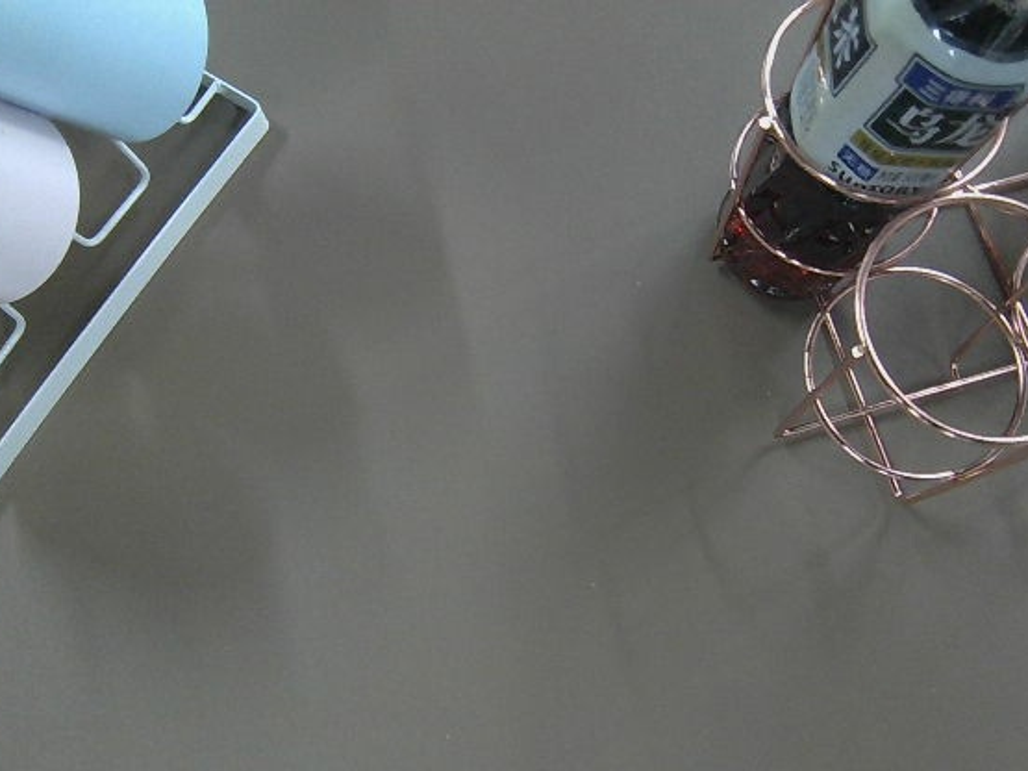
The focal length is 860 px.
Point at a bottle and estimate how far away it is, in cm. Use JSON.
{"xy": [908, 84], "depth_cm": 25.7}
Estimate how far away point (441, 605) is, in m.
0.38
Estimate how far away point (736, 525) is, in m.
0.38
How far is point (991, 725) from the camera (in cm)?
35.0
